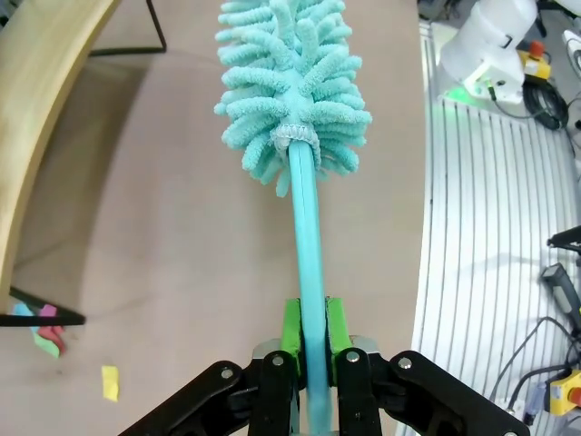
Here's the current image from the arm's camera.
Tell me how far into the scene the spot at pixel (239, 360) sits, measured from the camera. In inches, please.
13.4 in

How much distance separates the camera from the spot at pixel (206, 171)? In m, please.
0.390 m

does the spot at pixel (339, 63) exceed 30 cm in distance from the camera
No

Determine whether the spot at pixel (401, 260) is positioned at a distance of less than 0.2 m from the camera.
No

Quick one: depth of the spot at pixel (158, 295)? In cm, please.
35.1 cm

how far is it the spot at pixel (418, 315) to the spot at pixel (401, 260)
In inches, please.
7.1 in

